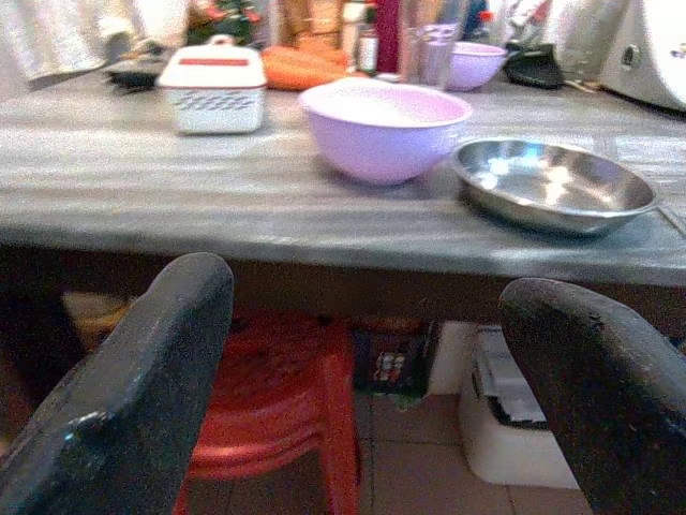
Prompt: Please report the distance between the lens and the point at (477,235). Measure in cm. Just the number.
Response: 30.6

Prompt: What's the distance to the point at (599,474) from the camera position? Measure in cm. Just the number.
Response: 7.0

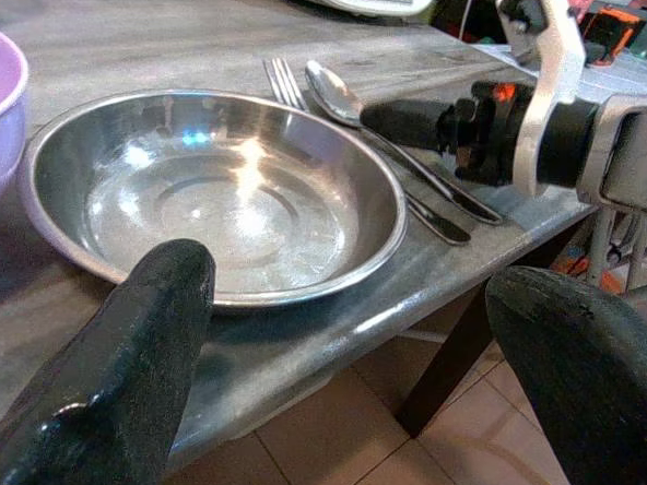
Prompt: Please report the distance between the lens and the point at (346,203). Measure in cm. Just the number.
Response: 23.3

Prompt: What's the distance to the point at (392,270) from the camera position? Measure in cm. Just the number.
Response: 21.2

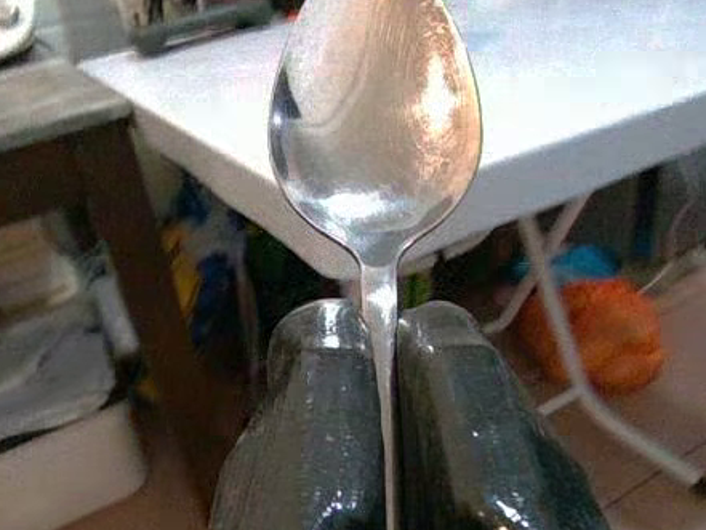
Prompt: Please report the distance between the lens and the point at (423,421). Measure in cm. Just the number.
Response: 7.2

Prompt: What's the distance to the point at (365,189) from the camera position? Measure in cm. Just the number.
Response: 11.6

